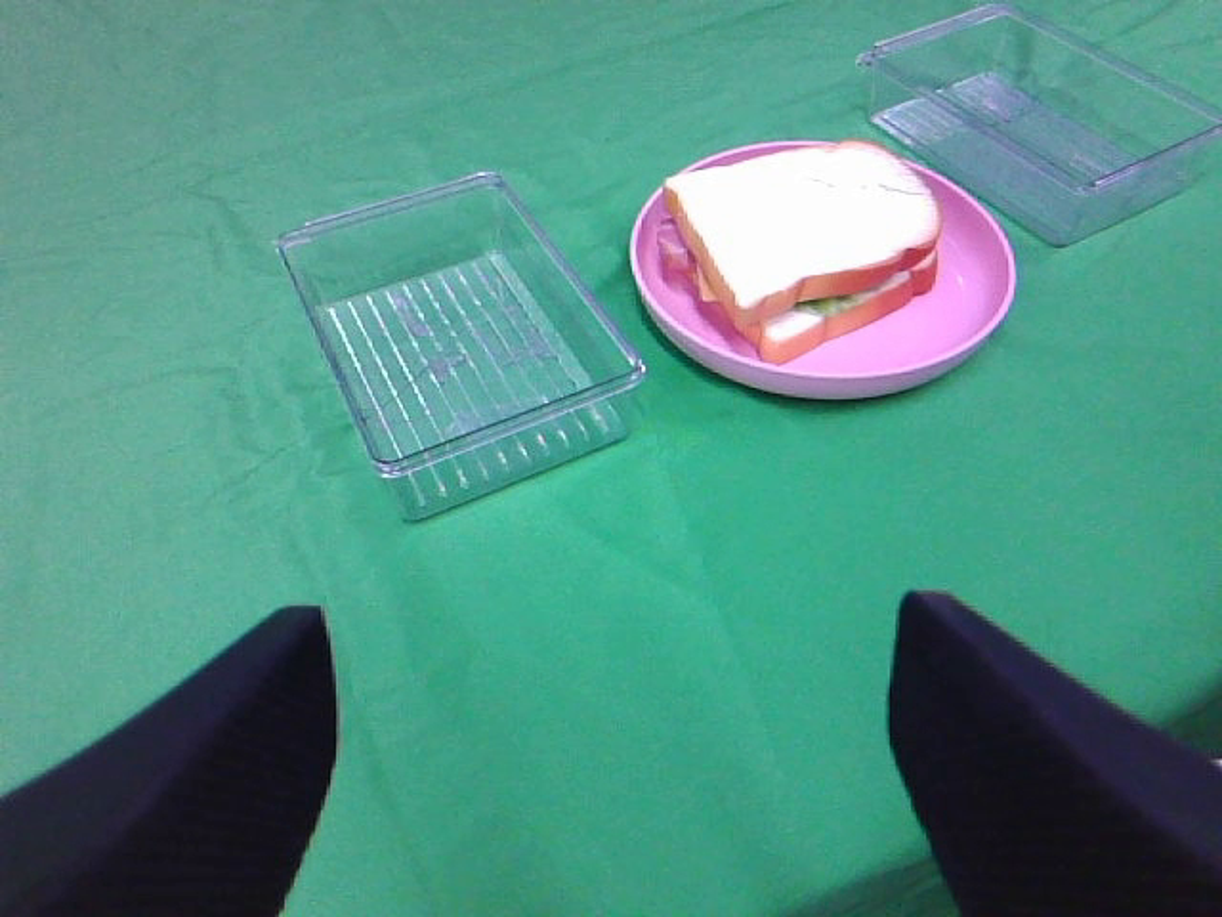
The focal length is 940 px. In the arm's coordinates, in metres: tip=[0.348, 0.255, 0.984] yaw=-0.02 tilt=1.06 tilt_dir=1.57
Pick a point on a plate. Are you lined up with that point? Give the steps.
Plate: at (913, 344)
Going straight down, the gripper lands: below the image
Error right in the image ≈ 0.166 m
Error up in the image ≈ 0.306 m
Image right, in the arm's axes = (cos(yaw), sin(yaw)) = (cos(-0.02), sin(-0.02)) = (1.000, -0.020)
Image up, in the arm's axes = (-sin(yaw), cos(yaw)) = (0.020, 1.000)
Move = error right × image right + error up × image up = 0.166 × (1.000, -0.020) + 0.306 × (0.020, 1.000) = (0.172, 0.303) m
New position = tip + move = (0.348, 0.255) + (0.172, 0.303) = (0.520, 0.558) m
Distance to move = √(0.172² + 0.303²) = 0.348 m
Lined up (within 0.02 m)? 0.348 ≥ 0.02, so no
